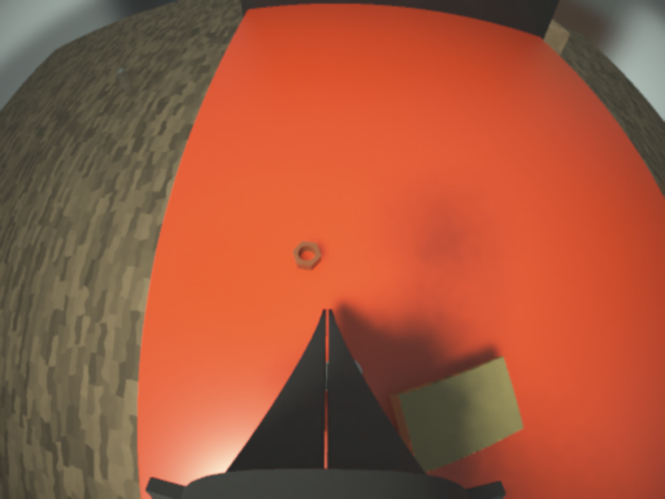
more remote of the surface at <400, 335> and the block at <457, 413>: the surface at <400, 335>
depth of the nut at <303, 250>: 0.194 m
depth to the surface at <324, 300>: 0.183 m
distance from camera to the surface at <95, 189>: 1.291 m
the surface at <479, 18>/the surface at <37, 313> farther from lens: the surface at <37, 313>
